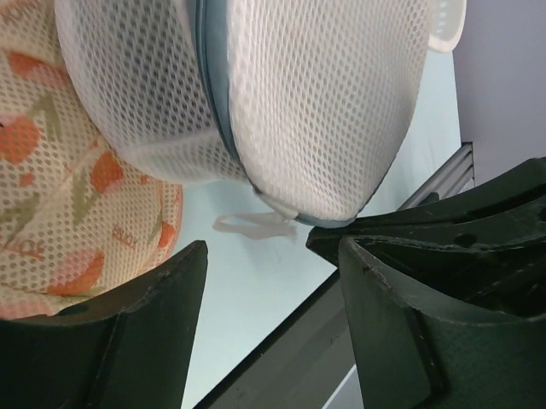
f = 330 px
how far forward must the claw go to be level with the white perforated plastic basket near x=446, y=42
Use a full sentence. The approach depth from the fingertips to the white perforated plastic basket near x=446, y=42 is about 27.1 cm.
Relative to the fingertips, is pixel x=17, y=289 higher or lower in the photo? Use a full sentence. Pixel x=17, y=289 is lower in the photo.
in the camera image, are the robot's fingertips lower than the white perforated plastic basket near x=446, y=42 Yes.
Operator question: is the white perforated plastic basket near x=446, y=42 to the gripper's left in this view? No.
